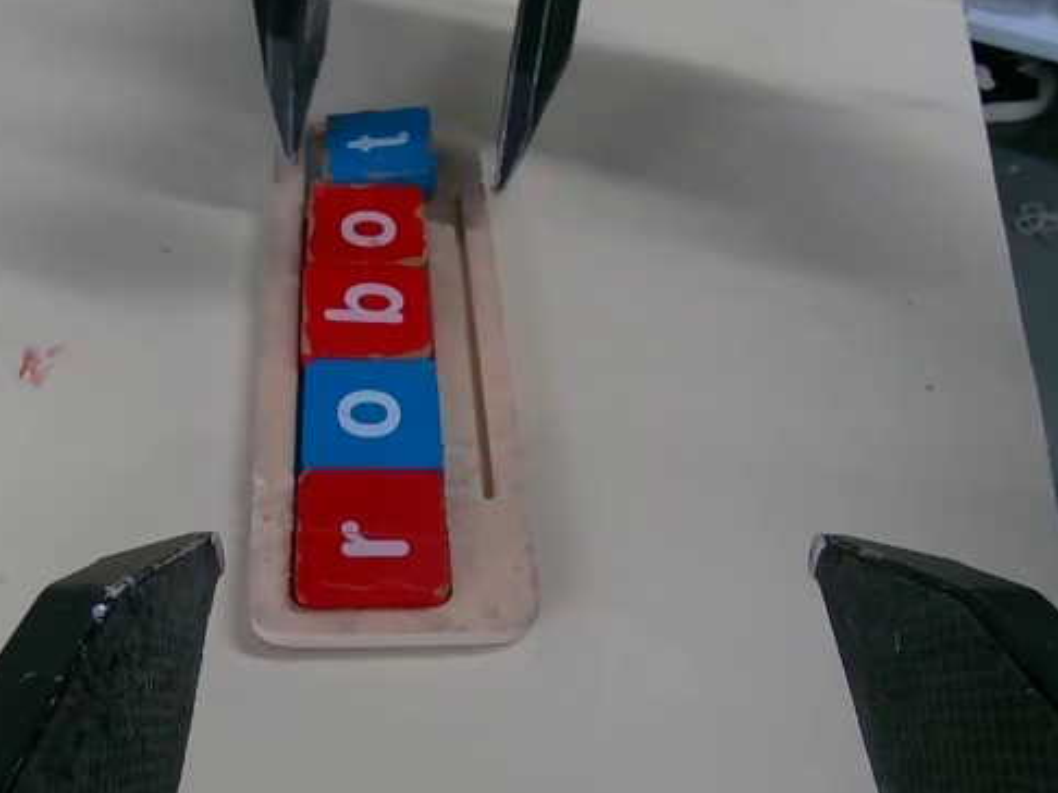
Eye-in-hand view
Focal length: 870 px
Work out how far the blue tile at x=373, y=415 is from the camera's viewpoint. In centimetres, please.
That's 19.2 centimetres.
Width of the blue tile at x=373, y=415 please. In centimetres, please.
Roughly 3.0 centimetres.
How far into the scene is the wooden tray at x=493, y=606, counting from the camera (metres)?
It's about 0.178 metres away.
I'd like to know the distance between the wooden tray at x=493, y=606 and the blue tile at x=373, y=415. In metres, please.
Just about 0.050 metres.
